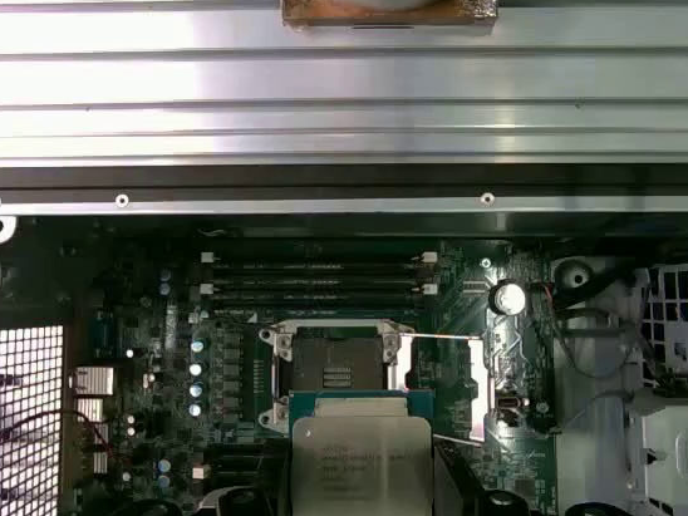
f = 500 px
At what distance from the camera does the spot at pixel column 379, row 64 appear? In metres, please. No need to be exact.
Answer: 0.37 m.
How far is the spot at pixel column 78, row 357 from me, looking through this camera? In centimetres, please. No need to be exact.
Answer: 31 cm.
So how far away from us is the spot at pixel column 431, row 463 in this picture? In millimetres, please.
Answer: 147 mm.
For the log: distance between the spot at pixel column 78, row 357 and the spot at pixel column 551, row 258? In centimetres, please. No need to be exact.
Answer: 31 cm.
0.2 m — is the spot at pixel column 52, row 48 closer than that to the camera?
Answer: No.
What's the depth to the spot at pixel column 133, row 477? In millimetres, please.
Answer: 318 mm.
